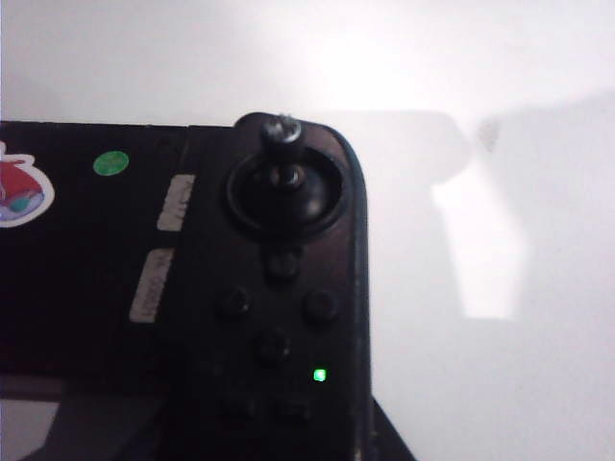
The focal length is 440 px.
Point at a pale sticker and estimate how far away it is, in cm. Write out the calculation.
Pixel: (152, 280)
Opposite edges: (140, 322), (161, 249)
Size in the image = √((161 − 140)² + (322 − 249)²) = 76 px
True size ≈ 1.9 cm
Distance = focal length × true size ÷ size in the image = 440 × 1.9 ÷ 76 = 11.0 cm
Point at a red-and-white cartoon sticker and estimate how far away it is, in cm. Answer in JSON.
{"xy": [26, 191], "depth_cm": 12.2}
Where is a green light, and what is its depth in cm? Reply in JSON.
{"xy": [319, 374], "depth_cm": 8.2}
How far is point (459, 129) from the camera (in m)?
0.17
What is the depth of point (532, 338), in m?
0.13
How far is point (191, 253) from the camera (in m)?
0.10
